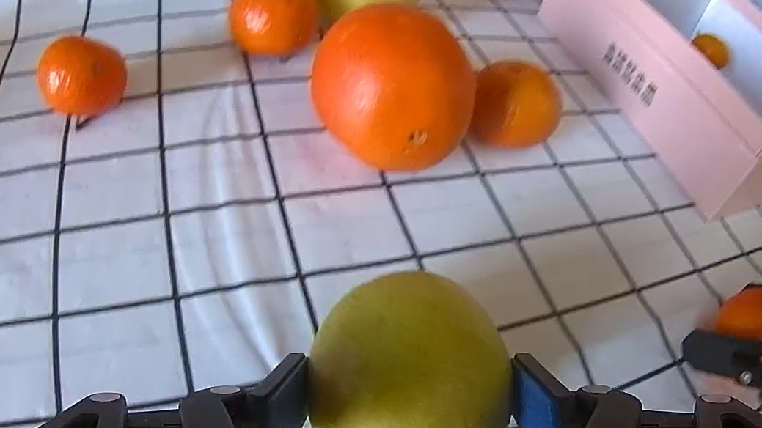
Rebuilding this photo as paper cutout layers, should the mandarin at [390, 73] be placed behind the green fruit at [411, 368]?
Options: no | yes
yes
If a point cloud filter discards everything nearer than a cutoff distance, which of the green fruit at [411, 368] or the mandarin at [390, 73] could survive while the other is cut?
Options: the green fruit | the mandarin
the mandarin
